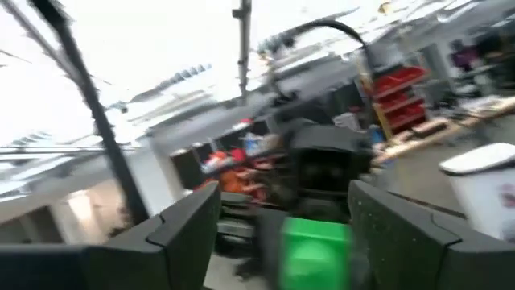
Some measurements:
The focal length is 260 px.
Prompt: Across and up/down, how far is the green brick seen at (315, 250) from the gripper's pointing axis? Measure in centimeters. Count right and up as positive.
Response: [2, -4]

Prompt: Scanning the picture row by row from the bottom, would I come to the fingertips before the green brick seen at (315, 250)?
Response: no

